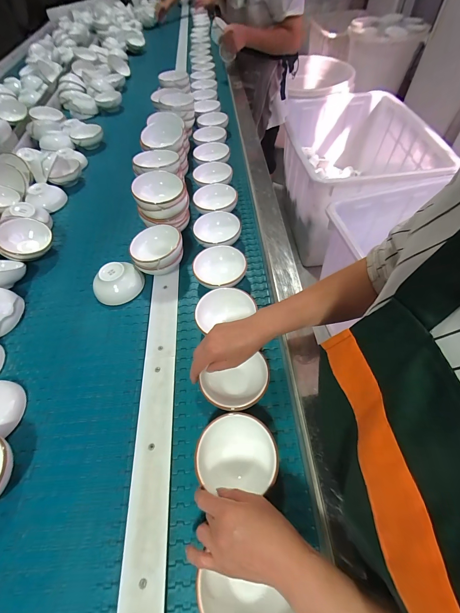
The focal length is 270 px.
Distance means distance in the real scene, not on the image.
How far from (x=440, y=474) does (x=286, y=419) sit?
0.277m

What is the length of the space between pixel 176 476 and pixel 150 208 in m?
0.490

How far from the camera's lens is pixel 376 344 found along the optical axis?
21.7 cm

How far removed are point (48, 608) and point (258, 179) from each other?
2.780ft

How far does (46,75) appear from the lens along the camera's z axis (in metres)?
1.246

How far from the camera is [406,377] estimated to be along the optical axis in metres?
0.191

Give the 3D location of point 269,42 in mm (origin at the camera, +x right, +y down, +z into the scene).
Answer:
(162, -1074, 1103)

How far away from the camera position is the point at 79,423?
44.4 cm

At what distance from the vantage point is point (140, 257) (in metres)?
0.594

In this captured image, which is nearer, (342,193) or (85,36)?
(342,193)

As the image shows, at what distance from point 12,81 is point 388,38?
2.230m

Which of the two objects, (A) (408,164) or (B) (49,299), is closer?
(B) (49,299)

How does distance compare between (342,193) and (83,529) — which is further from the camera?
(342,193)

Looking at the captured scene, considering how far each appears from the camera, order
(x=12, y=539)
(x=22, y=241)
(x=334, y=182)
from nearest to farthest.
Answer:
(x=12, y=539) → (x=22, y=241) → (x=334, y=182)

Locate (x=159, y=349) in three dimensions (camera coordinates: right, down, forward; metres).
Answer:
(-0.131, 0.080, 0.504)

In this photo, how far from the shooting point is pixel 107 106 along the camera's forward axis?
42.46 inches

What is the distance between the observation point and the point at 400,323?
199 millimetres

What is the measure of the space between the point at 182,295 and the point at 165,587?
1.449ft

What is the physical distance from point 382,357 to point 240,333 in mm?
213

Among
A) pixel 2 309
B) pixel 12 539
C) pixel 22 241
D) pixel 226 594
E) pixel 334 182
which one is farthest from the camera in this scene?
pixel 334 182

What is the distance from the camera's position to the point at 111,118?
108.0 centimetres

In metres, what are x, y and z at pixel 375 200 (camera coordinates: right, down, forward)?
(0.564, -0.413, 1.051)

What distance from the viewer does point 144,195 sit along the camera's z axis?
584 mm
